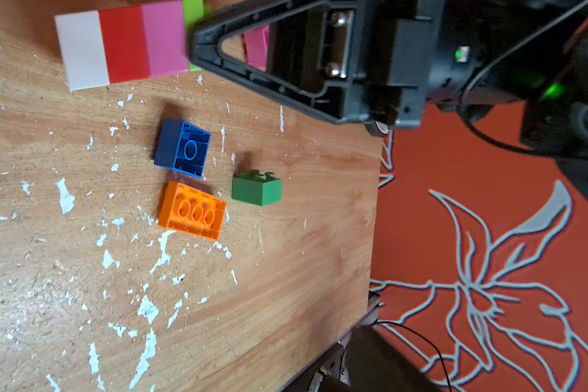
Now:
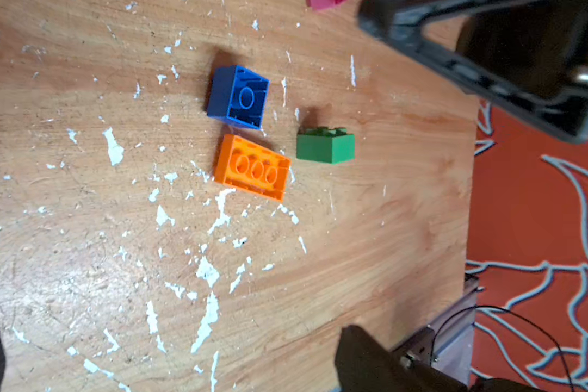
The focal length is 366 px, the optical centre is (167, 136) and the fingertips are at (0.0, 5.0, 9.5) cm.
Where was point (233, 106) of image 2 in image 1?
[179, 157]
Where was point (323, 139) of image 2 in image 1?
[255, 184]
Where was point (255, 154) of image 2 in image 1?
[196, 198]
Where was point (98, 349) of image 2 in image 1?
out of view
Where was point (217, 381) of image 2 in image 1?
out of view
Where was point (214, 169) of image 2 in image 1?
[158, 213]
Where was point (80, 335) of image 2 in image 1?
[23, 382]
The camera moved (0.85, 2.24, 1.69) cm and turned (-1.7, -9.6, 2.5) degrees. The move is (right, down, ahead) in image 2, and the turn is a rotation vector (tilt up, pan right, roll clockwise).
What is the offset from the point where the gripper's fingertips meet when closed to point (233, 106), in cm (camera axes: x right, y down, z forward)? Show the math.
Match in image 1: (179, 157)
Lens distortion: small, but non-square pixels can throw off triangulation
Depth: about 23.1 cm
Right of the camera = (x - centre x) * depth / focal length = (233 - 167) * 23.1 / 366 = 4.2 cm
Down from the camera = (y - centre y) * depth / focal length = (106 - 136) * 23.1 / 366 = -1.9 cm
Offset = (right, down, depth) - fingertips = (4.2, -1.9, 23.1) - (0.0, 5.0, 9.5) = (4.2, -6.9, 13.6) cm
Is that point where the fingertips would close? no
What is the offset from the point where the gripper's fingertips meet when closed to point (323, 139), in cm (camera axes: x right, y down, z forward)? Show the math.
Match in image 1: (255, 184)
Lens distortion: small, but non-square pixels can throw off triangulation
Depth: about 28.0 cm
Right of the camera = (x - centre x) * depth / focal length = (323 - 167) * 28.0 / 366 = 11.9 cm
Down from the camera = (y - centre y) * depth / focal length = (139 - 136) * 28.0 / 366 = 0.2 cm
Offset = (right, down, depth) - fingertips = (11.9, 0.2, 28.0) - (0.0, 5.0, 9.5) = (11.9, -4.8, 18.5) cm
Is that point where the fingertips would close? no
